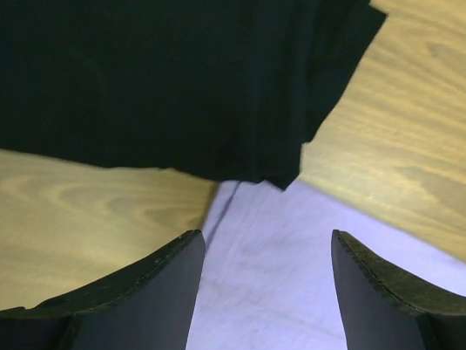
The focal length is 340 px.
What forward advance puts the fingertips level with the cloth at (205, 81)? Report lengths in centimetres. Just the number. Answer: 8
Please say whether the cloth at (205, 81) lies to the right of the robot's hand. Answer: Nope.
